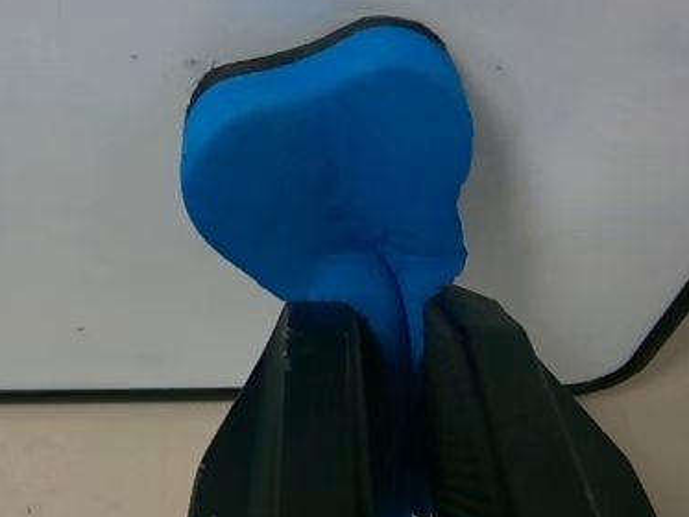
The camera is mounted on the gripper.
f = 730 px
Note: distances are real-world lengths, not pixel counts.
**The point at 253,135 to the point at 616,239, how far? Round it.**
7 centimetres.

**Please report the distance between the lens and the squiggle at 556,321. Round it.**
Can't see any squiggle.

